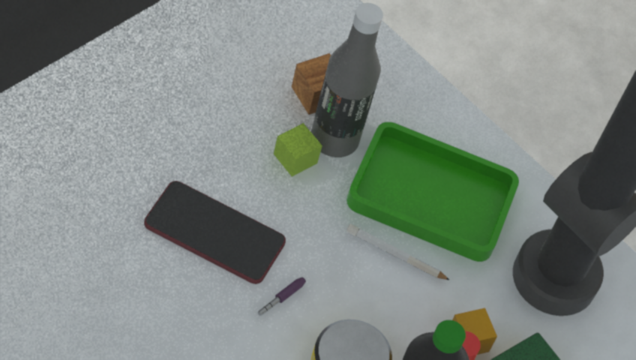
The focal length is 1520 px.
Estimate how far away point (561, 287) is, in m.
1.718
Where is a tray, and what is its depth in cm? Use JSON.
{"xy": [433, 191], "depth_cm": 180.5}
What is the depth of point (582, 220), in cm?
160.4
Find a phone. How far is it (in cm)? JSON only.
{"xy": [215, 232], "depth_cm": 172.2}
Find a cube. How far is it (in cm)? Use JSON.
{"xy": [297, 149], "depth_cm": 176.6}
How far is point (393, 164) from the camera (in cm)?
181.8
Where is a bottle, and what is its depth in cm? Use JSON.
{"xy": [349, 85], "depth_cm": 170.1}
